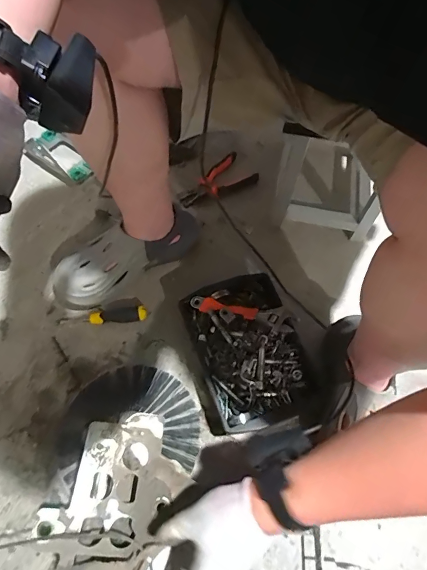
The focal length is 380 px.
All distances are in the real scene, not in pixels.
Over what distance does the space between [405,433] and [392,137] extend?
0.841 feet

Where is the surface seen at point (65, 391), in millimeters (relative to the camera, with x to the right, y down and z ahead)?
(-258, 186, 665)

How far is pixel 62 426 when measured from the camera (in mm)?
638

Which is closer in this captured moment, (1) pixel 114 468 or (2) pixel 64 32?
(2) pixel 64 32

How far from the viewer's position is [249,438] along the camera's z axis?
0.628m

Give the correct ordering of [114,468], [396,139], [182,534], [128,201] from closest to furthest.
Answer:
[396,139] → [182,534] → [114,468] → [128,201]

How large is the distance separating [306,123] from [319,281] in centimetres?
36.2

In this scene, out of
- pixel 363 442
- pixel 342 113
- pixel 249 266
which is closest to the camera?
pixel 363 442

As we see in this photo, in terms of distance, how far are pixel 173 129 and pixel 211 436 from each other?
483 millimetres

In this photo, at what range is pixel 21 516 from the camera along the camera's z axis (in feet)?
1.884

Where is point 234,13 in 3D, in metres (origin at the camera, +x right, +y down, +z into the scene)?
(0.022, -0.280, 0.392)

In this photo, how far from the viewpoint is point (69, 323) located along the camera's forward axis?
0.723 meters

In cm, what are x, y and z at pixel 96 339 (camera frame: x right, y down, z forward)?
(-21.9, 10.1, 71.2)

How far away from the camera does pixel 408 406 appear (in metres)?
0.344

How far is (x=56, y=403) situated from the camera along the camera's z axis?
25.84 inches

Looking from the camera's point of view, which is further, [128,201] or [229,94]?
[128,201]

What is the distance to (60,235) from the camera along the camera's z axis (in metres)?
0.814

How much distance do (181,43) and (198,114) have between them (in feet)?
0.328

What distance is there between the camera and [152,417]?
0.563m

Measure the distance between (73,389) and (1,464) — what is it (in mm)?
153

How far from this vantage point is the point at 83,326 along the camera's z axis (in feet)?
2.363

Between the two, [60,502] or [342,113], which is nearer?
[342,113]

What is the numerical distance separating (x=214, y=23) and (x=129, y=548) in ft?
2.037
